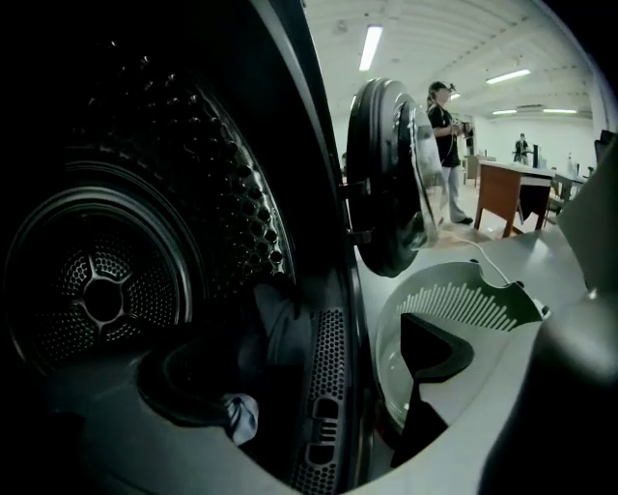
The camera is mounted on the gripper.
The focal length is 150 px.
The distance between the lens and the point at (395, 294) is 25.5 cm.
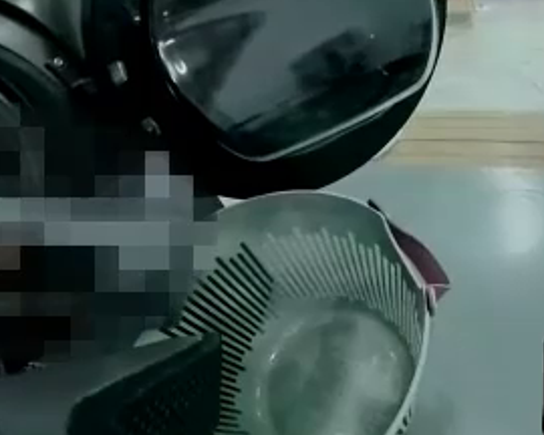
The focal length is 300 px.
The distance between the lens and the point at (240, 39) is 28.9 cm.
